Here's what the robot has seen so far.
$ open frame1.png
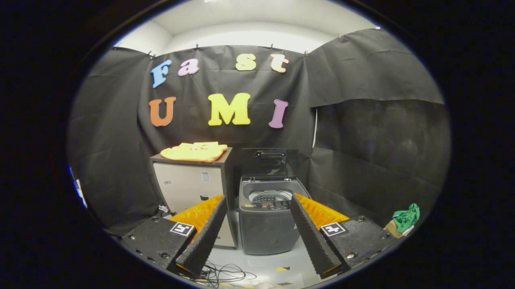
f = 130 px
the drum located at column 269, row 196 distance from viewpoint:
31in
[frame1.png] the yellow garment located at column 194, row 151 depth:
22in
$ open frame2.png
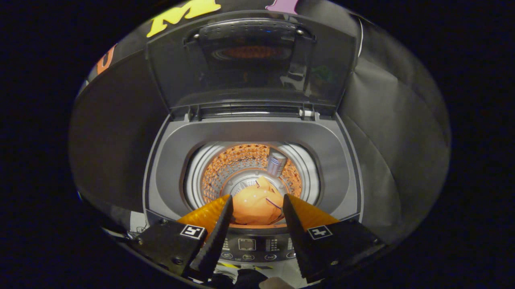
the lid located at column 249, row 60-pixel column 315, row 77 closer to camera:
The lid located at column 249, row 60
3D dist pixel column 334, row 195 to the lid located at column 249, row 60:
12in
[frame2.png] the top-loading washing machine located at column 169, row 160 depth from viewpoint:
8in
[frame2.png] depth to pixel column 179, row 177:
9in
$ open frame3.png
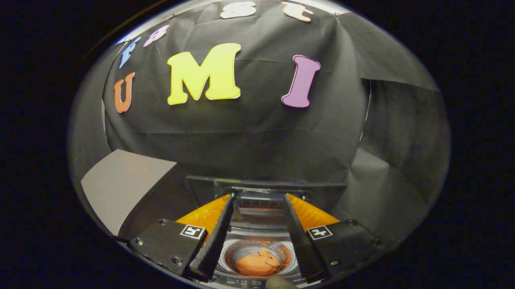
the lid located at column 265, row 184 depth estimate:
9in
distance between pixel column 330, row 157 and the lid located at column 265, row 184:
21in
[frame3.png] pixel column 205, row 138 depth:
24in
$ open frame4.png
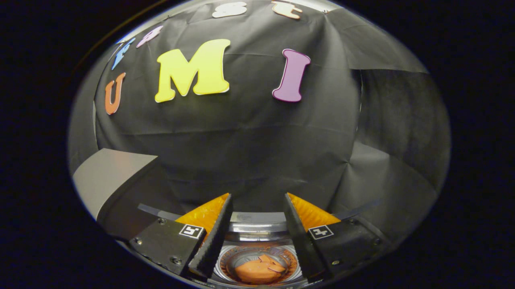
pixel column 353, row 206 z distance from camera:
18in
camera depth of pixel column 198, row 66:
15in
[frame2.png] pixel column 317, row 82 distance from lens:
8in
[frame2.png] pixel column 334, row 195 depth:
8in
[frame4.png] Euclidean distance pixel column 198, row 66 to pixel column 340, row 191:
38in
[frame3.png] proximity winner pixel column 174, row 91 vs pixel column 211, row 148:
Pixel column 174, row 91
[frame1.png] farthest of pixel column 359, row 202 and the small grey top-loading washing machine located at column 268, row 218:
Pixel column 359, row 202
